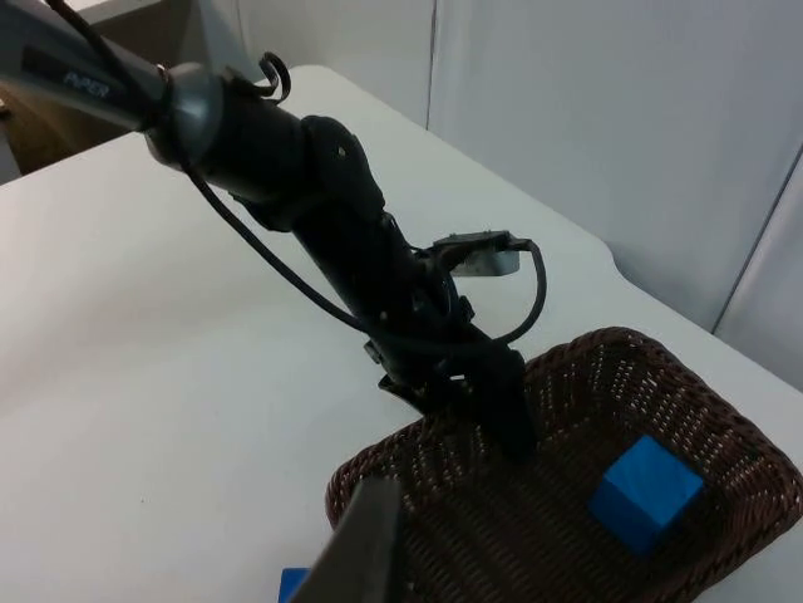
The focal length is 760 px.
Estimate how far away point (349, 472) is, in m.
0.52
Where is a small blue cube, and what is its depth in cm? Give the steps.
Location: (645, 490)
Opposite edges: (611, 531), (674, 456)
Size in pixels = sqrt((674 - 611)^2 + (531 - 456)^2) = 98 px
True size ≈ 7.0 cm
Depth = focal length * true size / size in pixels = 760 * 7.0 / 98 = 54.3 cm
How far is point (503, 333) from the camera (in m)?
0.70
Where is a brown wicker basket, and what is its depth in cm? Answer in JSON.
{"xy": [497, 530], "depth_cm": 55.4}
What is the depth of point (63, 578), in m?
0.53
